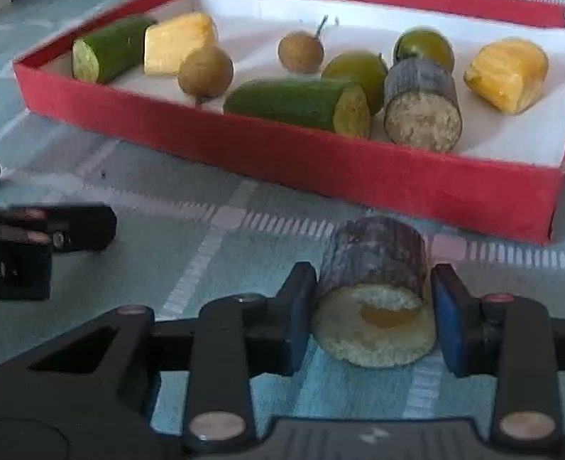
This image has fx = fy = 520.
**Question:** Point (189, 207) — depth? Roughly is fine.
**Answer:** 23 cm

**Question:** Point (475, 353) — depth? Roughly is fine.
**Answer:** 9 cm

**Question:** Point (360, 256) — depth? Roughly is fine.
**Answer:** 13 cm

